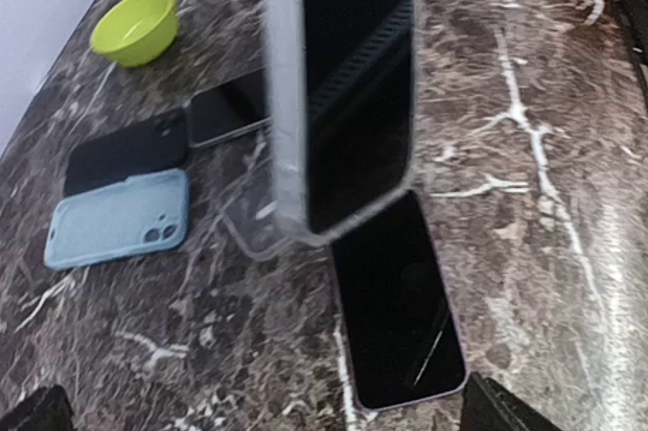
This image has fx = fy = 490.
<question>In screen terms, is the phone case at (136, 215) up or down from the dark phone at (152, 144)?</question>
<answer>down</answer>
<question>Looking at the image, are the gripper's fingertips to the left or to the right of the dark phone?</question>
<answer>right</answer>
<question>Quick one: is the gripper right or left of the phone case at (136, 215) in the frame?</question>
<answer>right</answer>
